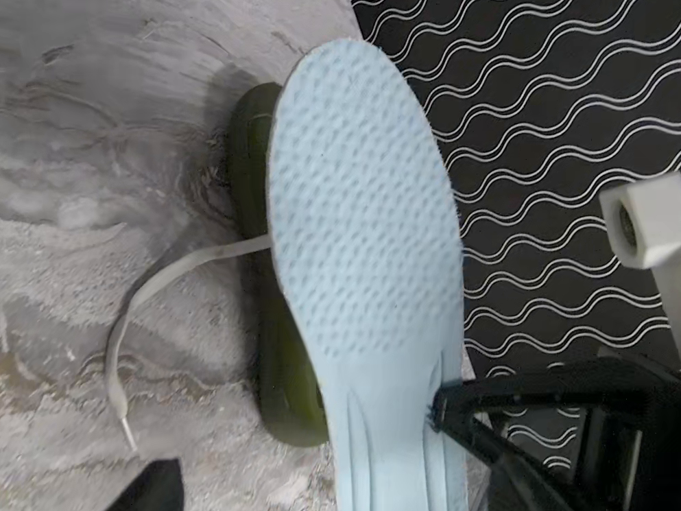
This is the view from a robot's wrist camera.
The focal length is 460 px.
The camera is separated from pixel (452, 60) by 23.1 inches.
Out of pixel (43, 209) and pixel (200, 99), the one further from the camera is pixel (200, 99).
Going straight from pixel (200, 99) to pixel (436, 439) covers 10.8 inches.
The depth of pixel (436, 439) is 8.5 inches.
